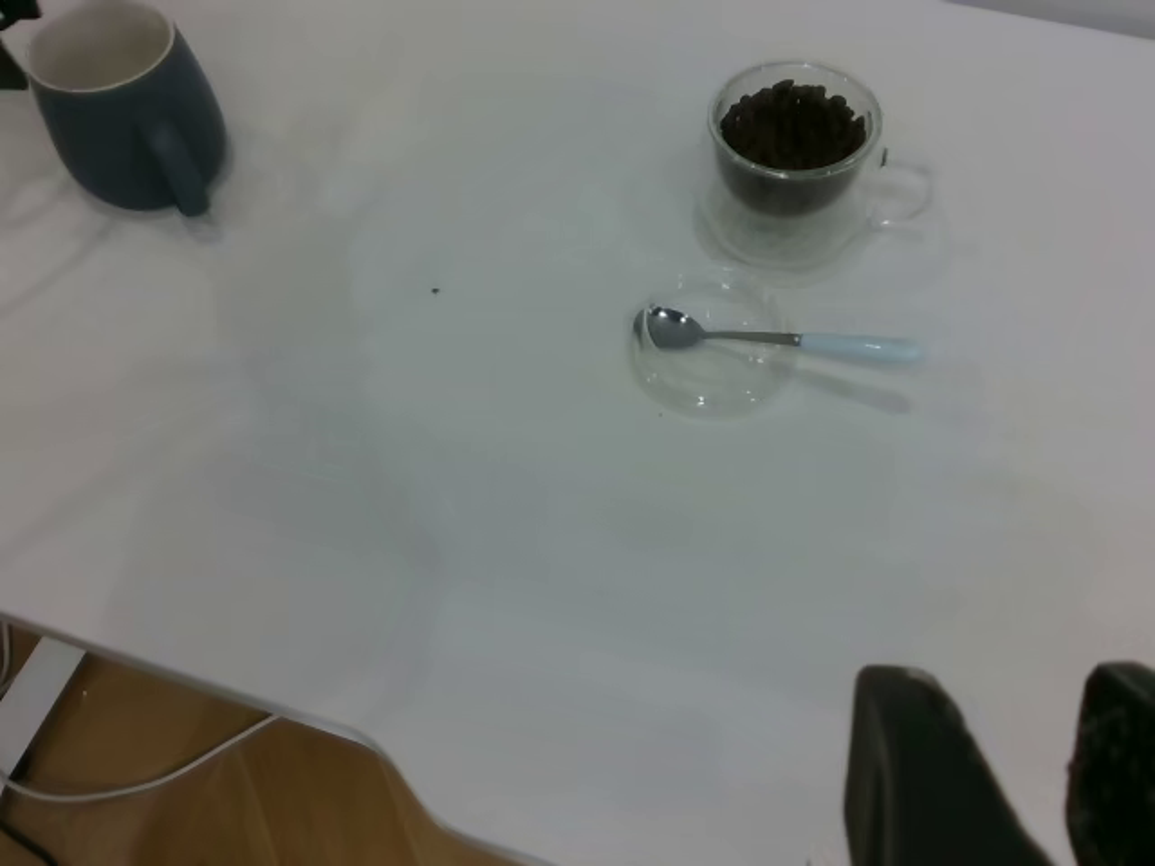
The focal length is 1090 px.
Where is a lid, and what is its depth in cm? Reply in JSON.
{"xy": [711, 354], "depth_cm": 57.0}
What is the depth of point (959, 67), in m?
0.674
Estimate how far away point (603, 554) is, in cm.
51.3
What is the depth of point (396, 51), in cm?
70.3
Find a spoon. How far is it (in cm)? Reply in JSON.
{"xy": [778, 338], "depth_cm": 57.4}
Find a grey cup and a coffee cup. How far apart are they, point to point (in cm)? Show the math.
Grey cup: pixel (125, 105), depth ≈ 57.1 cm
Coffee cup: pixel (793, 159), depth ≈ 56.3 cm
Gap in the image plane ≈ 34.4 cm
Depth gap = 57.1 − 56.3 = 0.8 cm
Straight-line distance = √(gap in the image plane² + depth gap²) = √(34.4² + 0.8²) = 34.4 cm
